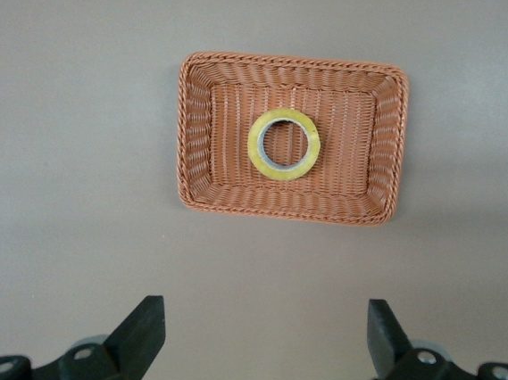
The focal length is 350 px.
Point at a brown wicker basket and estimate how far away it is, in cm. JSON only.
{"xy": [353, 101], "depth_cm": 56.9}
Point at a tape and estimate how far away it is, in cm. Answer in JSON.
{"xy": [278, 172], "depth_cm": 54.8}
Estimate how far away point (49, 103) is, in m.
0.603
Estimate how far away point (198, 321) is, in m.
0.646
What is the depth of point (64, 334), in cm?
66.8
